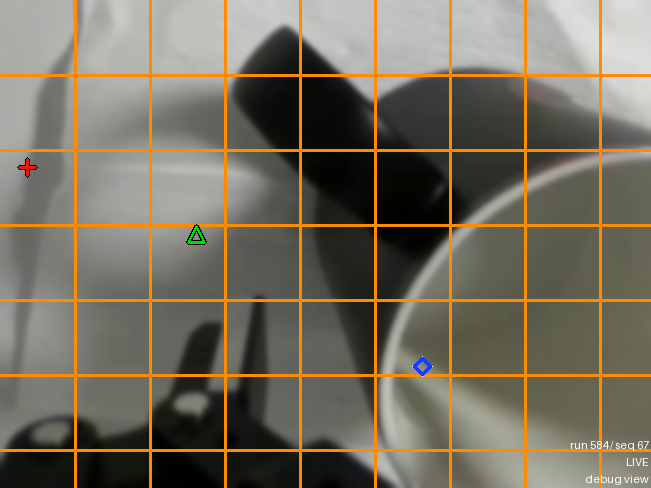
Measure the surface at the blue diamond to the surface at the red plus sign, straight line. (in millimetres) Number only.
121
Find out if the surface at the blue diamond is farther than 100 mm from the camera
Yes.
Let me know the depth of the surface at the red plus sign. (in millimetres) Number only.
205
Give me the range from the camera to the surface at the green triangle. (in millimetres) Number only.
217
